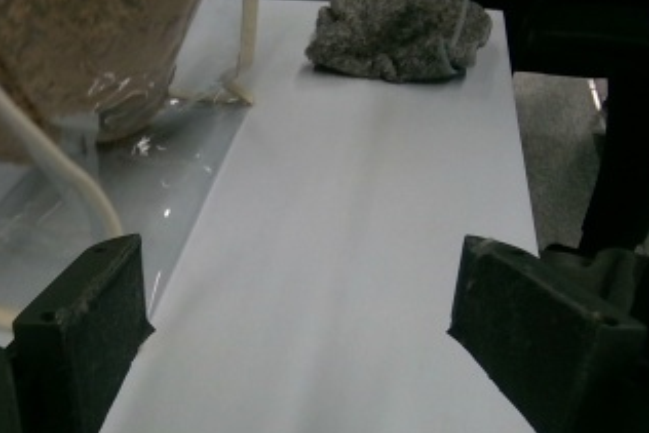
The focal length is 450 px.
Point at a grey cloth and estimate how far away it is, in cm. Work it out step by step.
Location: (401, 33)
Endpoints: (313, 34), (489, 34)
Size in the image = 489 − 313 = 176 px
True size ≈ 16.0 cm
Distance from the camera = focal length × true size / size in the image = 450 × 16.0 / 176 = 40.9 cm
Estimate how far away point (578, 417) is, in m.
0.064
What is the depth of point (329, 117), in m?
0.376
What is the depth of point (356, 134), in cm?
35.9
